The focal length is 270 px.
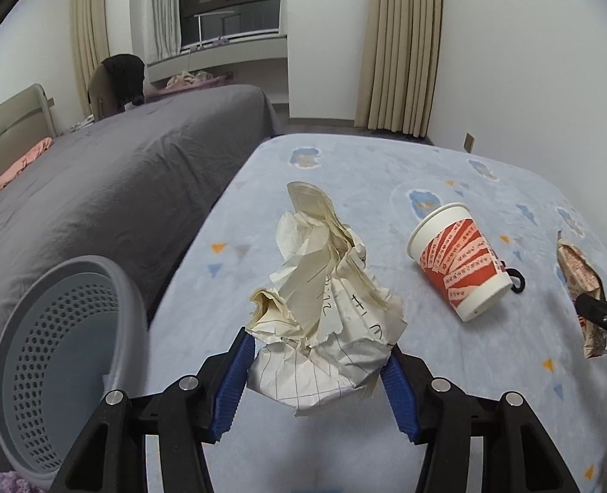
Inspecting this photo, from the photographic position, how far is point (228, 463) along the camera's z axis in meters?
0.12

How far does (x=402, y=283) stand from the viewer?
22.1 cm

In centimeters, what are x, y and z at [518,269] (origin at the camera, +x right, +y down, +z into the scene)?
(24.4, 2.2, 22.7)

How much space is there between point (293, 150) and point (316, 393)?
42.2 centimetres

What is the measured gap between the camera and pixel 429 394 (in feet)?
0.21

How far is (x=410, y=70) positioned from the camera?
1400mm

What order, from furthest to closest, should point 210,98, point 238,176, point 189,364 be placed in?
point 210,98, point 238,176, point 189,364

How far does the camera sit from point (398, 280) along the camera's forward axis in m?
0.22

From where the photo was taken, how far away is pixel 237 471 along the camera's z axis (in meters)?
0.11

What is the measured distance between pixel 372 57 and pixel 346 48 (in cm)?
21.7

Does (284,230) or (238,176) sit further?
(238,176)

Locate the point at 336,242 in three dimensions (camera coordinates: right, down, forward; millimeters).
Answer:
(11, -1, 90)

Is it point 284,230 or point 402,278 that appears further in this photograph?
point 402,278

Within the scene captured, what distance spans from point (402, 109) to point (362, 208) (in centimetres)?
173.0

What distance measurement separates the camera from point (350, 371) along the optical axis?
0.08m

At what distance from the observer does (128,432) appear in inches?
1.87

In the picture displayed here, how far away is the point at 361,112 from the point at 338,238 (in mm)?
1939

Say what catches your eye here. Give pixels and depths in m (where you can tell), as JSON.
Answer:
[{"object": "grey perforated bin", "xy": [63, 366]}, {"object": "small black clip", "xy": [516, 282]}, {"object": "grey bed", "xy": [121, 185], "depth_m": 0.427}, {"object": "cup", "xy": [461, 258], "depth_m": 0.171}, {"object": "light blue blanket", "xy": [358, 460], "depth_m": 0.118}]
